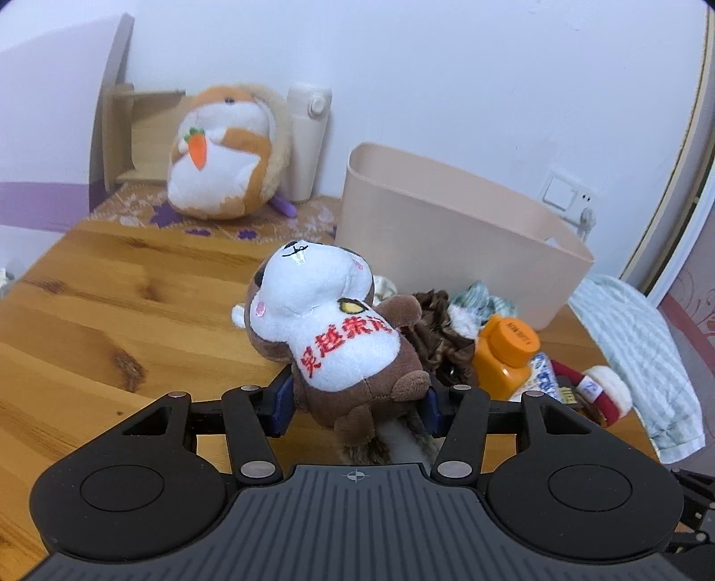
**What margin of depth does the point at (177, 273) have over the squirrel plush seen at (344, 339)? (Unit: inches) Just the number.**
7.2

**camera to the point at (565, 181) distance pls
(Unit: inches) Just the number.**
21.2

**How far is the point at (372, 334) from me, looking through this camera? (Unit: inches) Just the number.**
4.6

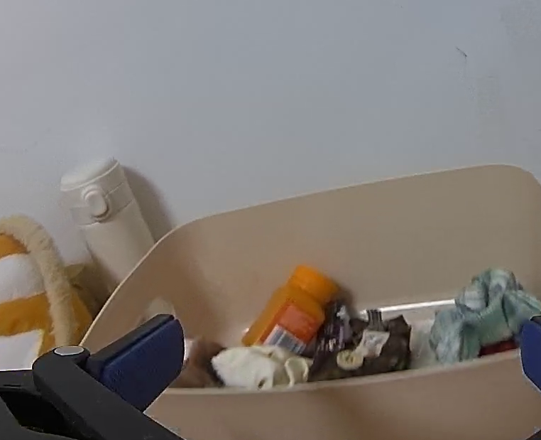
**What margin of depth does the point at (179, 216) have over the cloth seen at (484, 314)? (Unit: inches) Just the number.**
9.9

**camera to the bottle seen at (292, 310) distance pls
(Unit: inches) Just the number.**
15.3

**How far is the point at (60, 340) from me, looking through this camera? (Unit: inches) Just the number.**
16.2

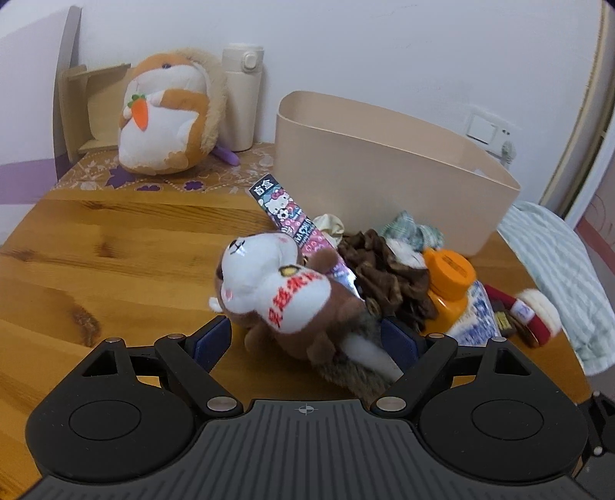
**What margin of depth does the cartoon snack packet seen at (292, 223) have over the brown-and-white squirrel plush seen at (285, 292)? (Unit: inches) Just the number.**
2.5

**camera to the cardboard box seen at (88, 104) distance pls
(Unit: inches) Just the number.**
14.1

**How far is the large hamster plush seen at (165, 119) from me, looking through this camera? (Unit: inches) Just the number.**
11.2

